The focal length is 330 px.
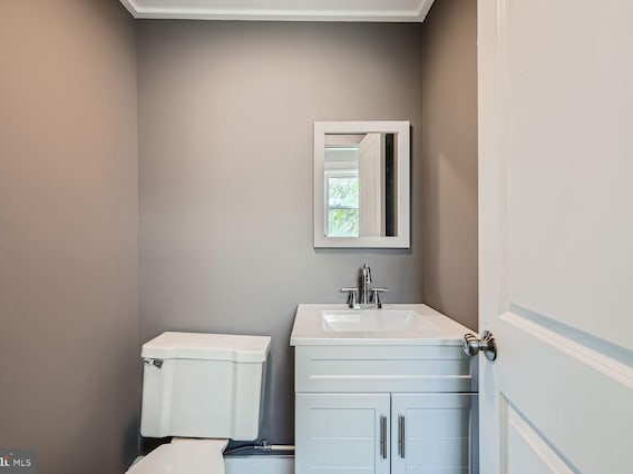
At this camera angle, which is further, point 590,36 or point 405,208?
point 405,208

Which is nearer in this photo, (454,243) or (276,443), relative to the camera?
(454,243)

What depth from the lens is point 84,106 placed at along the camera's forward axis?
4.27 ft

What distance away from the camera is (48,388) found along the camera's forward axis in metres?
1.12

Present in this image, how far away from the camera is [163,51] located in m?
1.68

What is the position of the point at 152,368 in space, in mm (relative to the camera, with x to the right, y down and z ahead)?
(-707, 568, 1402)

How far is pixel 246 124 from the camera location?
168cm

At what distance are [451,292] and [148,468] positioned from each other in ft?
4.52

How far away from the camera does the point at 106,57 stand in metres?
1.44

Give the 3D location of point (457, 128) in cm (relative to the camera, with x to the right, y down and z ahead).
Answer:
(57, -44, 133)

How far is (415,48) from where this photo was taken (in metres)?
1.69

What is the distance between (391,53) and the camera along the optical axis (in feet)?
5.55

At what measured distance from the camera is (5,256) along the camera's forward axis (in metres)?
0.98

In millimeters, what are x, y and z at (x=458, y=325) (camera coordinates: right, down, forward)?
(568, 354, 1304)

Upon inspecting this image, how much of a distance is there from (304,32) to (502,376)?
67.8 inches

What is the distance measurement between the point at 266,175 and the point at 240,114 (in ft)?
1.12

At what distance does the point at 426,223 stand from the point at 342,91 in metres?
0.80

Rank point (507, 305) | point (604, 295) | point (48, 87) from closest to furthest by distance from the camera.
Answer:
1. point (604, 295)
2. point (507, 305)
3. point (48, 87)

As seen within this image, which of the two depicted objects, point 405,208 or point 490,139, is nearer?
point 490,139

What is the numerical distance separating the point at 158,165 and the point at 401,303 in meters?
1.45

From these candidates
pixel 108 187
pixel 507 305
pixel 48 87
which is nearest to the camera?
pixel 507 305

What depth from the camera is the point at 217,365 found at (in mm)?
1403

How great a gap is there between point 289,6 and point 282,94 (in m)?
0.41
